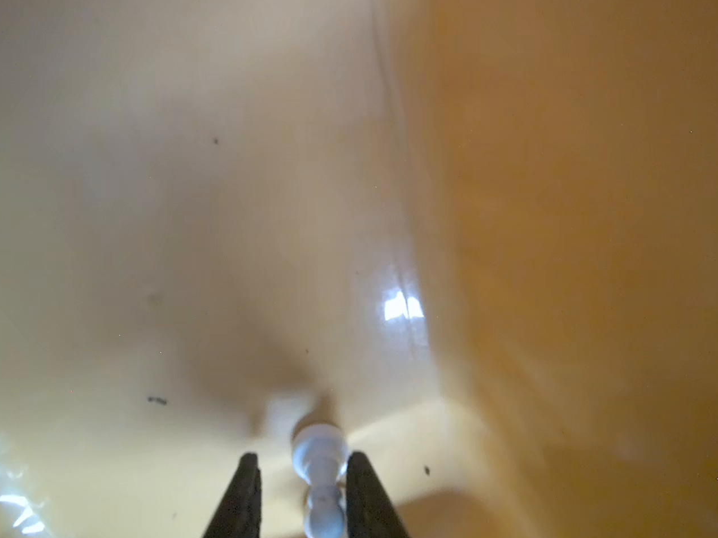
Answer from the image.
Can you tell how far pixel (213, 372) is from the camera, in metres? Pixel (213, 372) sits about 0.096 metres away.
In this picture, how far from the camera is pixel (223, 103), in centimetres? Roughly 7.4 centimetres from the viewpoint.
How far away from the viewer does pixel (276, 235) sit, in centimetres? It's about 8.5 centimetres away.
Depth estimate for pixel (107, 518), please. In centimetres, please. Maybe 10.9 centimetres.
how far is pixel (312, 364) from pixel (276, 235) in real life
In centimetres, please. About 3.4 centimetres apart.
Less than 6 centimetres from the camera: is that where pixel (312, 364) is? no
